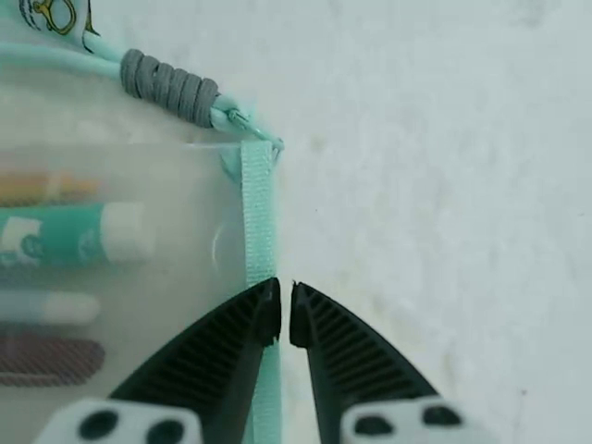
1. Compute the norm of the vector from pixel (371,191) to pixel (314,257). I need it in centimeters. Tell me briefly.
About 4.0 cm apart.
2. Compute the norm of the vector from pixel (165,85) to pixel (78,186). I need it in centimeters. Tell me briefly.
About 5.2 cm apart.
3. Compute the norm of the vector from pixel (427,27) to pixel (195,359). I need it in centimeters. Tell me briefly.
About 18.6 cm apart.
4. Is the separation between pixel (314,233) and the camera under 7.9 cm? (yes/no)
No.
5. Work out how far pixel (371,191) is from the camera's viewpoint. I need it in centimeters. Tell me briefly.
The camera is 19.1 cm from pixel (371,191).
